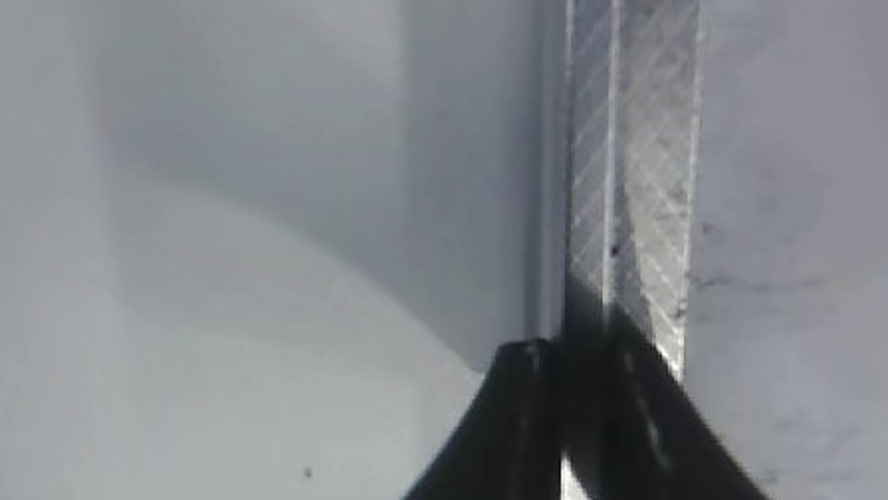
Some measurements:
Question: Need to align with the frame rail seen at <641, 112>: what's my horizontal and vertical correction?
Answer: Right by 0.7 cm, then up by 3.8 cm

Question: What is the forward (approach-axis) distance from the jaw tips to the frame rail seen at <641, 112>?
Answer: 1.7 cm

